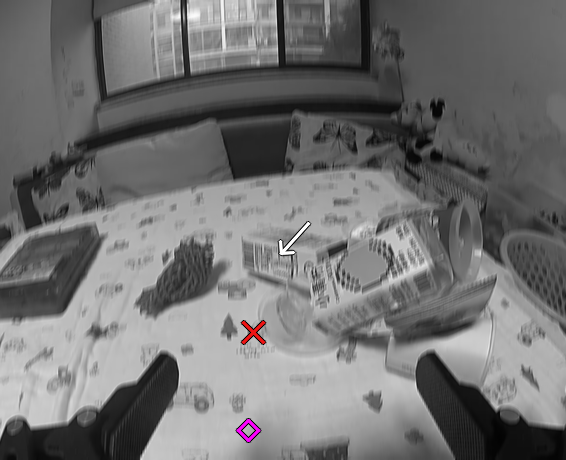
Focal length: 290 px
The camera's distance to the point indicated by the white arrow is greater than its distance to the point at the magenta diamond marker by 12.2 cm.
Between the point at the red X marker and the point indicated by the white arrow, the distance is 8.6 cm.
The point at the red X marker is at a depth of 27.8 cm.
